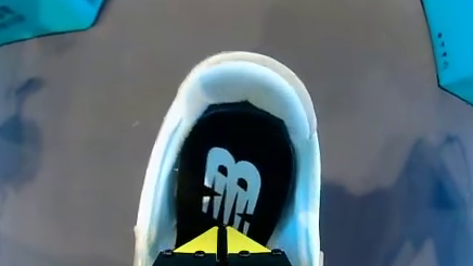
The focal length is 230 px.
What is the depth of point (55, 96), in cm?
19.9
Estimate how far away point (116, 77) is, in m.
0.195
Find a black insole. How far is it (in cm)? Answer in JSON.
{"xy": [235, 173], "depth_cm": 10.6}
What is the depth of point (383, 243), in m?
0.173
